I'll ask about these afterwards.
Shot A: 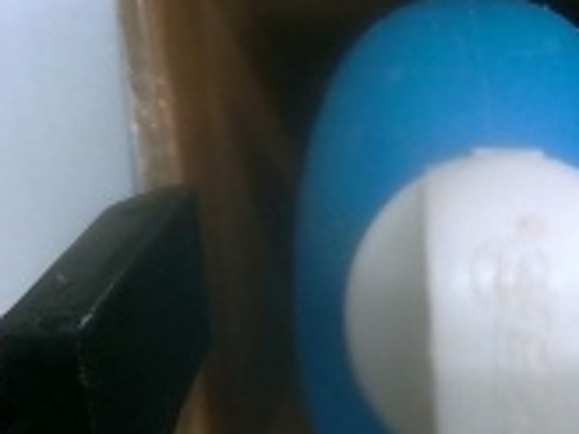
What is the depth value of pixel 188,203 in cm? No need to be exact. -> approx. 10 cm
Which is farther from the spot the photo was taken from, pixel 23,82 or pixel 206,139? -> pixel 23,82
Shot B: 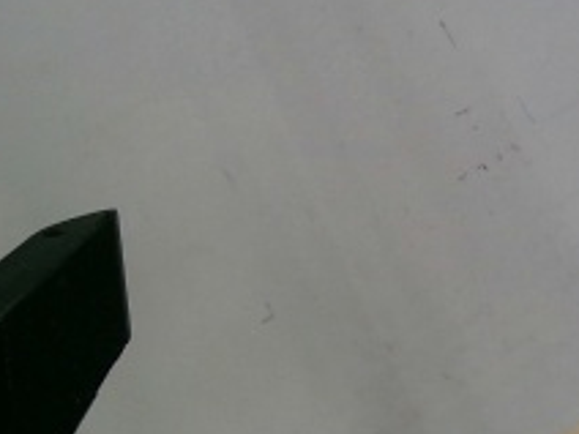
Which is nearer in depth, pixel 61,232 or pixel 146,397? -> pixel 61,232
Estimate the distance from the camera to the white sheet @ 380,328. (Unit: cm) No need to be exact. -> approx. 26 cm
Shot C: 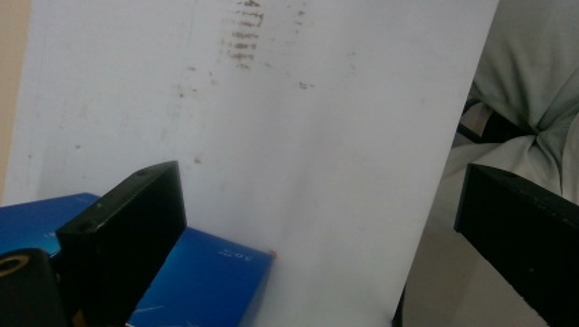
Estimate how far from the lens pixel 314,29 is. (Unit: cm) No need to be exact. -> approx. 31 cm
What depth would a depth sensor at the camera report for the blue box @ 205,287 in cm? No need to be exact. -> approx. 24 cm
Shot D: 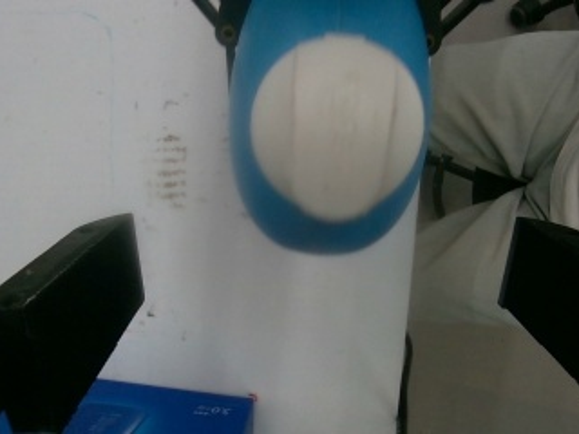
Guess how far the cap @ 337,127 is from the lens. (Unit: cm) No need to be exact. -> approx. 7 cm
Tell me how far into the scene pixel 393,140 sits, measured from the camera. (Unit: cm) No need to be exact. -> approx. 7 cm
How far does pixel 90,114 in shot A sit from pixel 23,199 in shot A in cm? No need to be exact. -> approx. 4 cm
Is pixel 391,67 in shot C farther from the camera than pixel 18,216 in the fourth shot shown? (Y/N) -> N
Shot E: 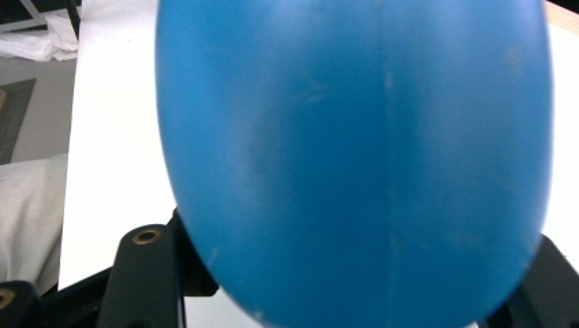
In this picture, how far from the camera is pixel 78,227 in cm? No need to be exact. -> approx. 20 cm
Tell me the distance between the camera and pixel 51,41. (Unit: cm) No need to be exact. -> approx. 152 cm
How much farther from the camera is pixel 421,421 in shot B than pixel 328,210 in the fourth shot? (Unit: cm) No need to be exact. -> 17 cm
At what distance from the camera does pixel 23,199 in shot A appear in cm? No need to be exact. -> approx. 30 cm
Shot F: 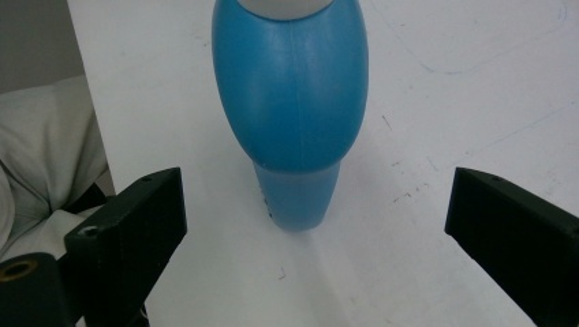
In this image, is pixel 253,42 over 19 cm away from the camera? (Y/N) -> N
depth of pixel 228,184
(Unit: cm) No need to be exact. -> approx. 25 cm
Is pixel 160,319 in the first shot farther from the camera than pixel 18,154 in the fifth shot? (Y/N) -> N
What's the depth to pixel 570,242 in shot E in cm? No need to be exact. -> approx. 18 cm
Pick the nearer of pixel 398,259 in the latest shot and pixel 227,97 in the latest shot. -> pixel 227,97 in the latest shot
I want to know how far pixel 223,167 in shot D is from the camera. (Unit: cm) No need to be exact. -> approx. 38 cm
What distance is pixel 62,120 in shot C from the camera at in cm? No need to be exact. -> approx. 36 cm
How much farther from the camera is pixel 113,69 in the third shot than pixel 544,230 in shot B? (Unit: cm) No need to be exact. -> 8 cm
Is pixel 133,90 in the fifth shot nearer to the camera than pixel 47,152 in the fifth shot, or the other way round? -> pixel 133,90 in the fifth shot
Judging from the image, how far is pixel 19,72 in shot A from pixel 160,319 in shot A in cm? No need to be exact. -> approx. 24 cm
